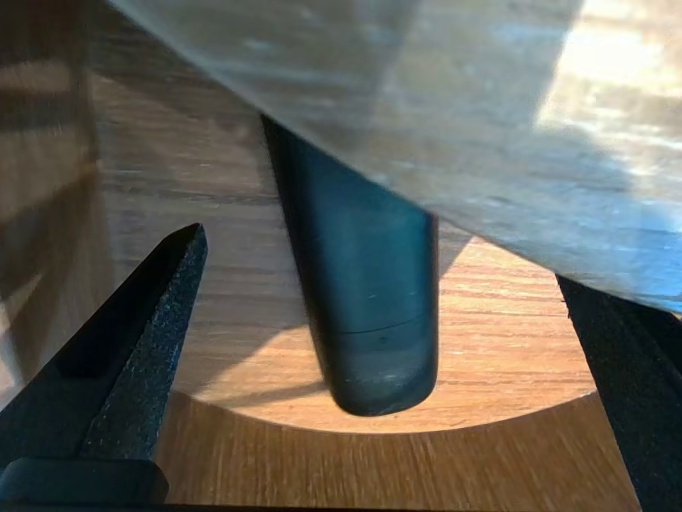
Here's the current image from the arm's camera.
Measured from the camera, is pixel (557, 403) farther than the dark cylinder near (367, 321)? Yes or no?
yes

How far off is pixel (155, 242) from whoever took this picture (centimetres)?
15.2 centimetres

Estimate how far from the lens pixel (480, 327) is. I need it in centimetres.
19.6 centimetres

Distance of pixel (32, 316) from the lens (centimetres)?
9.5 centimetres

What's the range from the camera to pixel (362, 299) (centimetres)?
14.7 centimetres

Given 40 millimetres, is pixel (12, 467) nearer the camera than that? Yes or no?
no

